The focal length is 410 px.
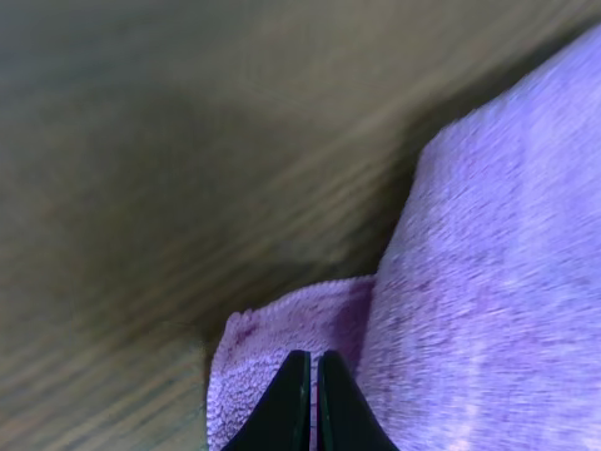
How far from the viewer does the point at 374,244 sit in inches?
6.50

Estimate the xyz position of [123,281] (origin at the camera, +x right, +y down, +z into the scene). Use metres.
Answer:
(-0.064, 0.020, 0.149)

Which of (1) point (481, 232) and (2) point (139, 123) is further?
(2) point (139, 123)

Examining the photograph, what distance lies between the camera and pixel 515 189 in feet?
0.493

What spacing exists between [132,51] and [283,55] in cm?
6.2

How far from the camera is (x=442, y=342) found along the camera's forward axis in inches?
4.93

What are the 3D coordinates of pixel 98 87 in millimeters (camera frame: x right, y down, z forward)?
(-79, -54, 161)

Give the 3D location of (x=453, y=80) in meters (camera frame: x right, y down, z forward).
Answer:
(0.071, -0.067, 0.185)

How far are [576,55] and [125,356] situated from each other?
22.6 centimetres

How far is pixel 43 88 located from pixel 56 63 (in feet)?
0.038

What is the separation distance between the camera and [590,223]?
0.159 meters

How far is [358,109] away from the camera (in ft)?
0.576

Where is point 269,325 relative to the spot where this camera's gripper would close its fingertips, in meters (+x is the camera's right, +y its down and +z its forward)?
(-0.012, 0.000, 0.045)

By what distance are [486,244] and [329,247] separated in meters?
0.058

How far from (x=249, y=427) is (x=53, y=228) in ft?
0.409

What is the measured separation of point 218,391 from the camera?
0.132 metres

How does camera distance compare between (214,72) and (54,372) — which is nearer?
(54,372)

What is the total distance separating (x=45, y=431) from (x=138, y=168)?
0.314 ft

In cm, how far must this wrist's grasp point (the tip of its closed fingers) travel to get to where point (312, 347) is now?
4.6

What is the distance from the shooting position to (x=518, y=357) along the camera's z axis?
5.14 inches

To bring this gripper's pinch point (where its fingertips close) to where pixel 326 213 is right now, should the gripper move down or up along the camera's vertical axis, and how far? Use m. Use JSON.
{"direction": "up", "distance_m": 0.039}

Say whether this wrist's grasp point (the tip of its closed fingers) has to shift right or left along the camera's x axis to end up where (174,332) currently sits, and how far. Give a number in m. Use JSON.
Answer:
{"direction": "left", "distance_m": 0.047}

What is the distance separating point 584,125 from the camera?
0.172m

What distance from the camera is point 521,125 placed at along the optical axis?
0.523ft
